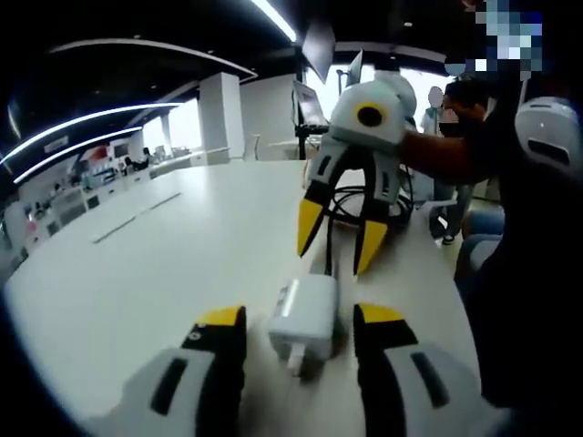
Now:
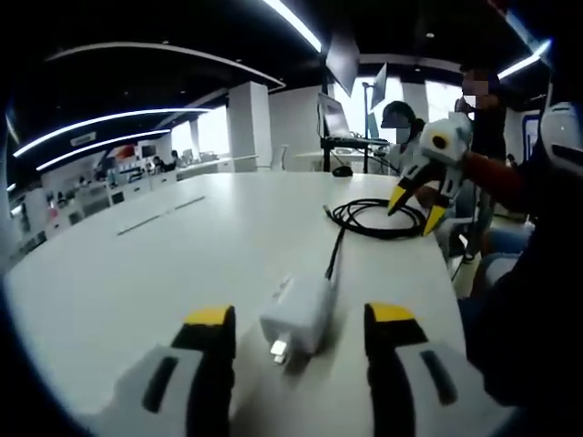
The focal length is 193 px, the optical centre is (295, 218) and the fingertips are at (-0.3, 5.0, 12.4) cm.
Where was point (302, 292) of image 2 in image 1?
[308, 299]
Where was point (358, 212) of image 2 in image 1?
[343, 200]
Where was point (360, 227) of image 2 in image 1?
[348, 215]
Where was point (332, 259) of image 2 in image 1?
[327, 254]
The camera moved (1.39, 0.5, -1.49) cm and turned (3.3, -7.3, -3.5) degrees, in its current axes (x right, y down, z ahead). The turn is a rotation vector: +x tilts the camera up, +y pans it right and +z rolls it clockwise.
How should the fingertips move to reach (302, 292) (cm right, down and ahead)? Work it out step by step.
In image 1: (308, 299)
Lens distortion: small
Corrected for the turn = (308, 299) rotated by (-3.3, 7.3, 3.5) degrees = (328, 315)
Shift in x = 328 − 302 = 26 px
Pixels from centre = 328 − 295 = 33 px
Depth = (focal length × move right − pixels from centre × move ahead) ÷ shift = (193 × 1.39 − 33 × (-1.49)) ÷ 26 = (268.27 − (-49.17)) ÷ 26 = 317.44 ÷ 26 = 12.2 cm
Right of the camera ≈ 0.4 cm
Down from the camera ≈ 5.0 cm
From the fingertips = (right, down, depth) − fingertips = (0.4, 5.0, 12.2) − (-0.3, 5.0, 12.4) = (0.7, 0.0, -0.2) cm
If I closed now, would that point be between the fingertips? yes
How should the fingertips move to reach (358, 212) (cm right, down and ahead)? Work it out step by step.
In image 1: (343, 200)
Lens distortion: too large to triangulate
Depth by eye ≈ 34.0 cm
Right of the camera ≈ 11.5 cm
Down from the camera ≈ -1.1 cm
From the fingertips = (right, down, depth) − fingertips = (11.5, -1.1, 34.0) − (-0.3, 5.0, 12.4) = (11.8, -6.1, 21.6) cm
If I closed now, would that point be between the fingertips? no
